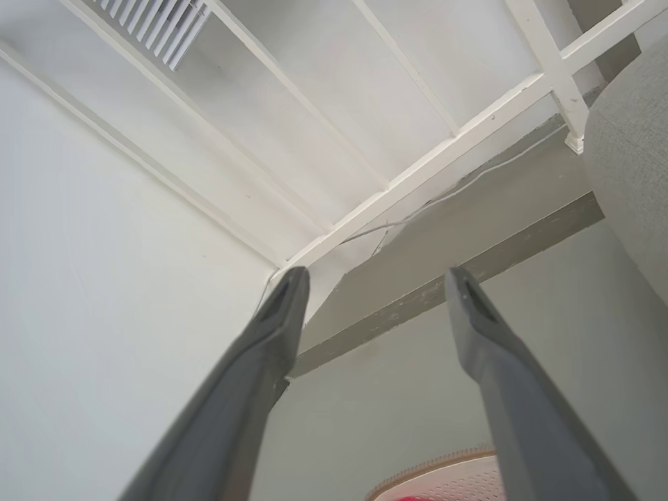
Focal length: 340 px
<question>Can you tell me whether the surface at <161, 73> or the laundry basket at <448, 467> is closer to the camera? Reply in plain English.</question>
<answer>The surface at <161, 73> and the laundry basket at <448, 467> differ in depth, and the closer of them is the laundry basket at <448, 467>.</answer>
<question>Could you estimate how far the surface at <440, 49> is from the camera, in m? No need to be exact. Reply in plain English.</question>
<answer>In this image, the depth of the surface at <440, 49> is roughly 0.79 meters.</answer>
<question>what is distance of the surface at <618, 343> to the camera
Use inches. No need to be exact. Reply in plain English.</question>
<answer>In this image, the depth of the surface at <618, 343> is roughly 17 inches.</answer>
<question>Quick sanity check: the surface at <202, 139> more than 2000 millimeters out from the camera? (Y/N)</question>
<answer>N.</answer>
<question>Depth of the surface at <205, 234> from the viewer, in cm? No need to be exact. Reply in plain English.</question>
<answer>In this image, the depth of the surface at <205, 234> is roughly 92 centimeters.</answer>
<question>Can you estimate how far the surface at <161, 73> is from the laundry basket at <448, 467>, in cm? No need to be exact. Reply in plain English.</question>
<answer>The direct distance between the laundry basket at <448, 467> and the surface at <161, 73> works out to 83 centimeters.</answer>
